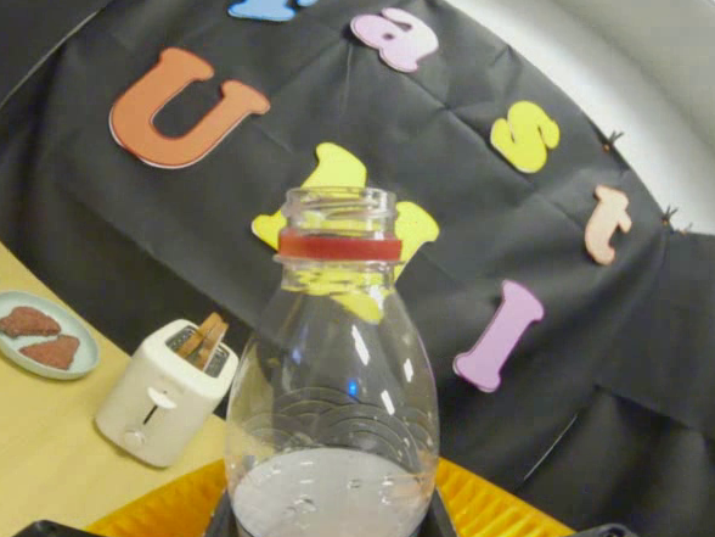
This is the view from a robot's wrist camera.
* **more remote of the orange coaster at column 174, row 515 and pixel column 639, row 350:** pixel column 639, row 350
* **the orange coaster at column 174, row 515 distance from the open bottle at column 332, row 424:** 6 cm
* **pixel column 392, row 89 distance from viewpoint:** 92 cm
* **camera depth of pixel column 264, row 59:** 83 cm
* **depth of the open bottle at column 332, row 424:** 8 cm
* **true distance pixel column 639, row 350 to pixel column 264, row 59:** 139 cm
